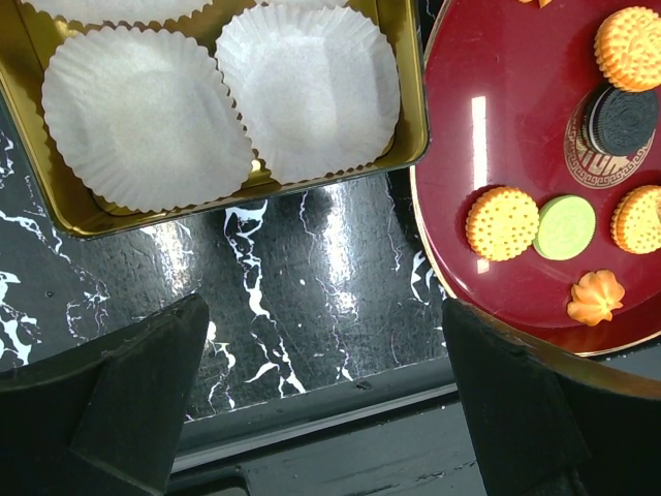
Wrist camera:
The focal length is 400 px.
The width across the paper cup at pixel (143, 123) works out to 8.1 cm.
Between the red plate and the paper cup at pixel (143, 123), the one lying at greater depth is the red plate.
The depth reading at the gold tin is 18.4 cm.
